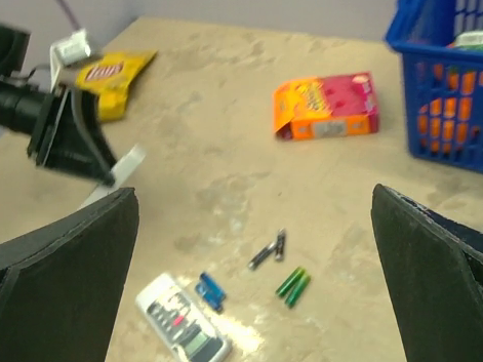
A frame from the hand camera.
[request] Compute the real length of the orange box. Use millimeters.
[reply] 159 millimetres
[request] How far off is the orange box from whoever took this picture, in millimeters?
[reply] 627 millimetres
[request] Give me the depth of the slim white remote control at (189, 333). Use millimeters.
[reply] 453 millimetres
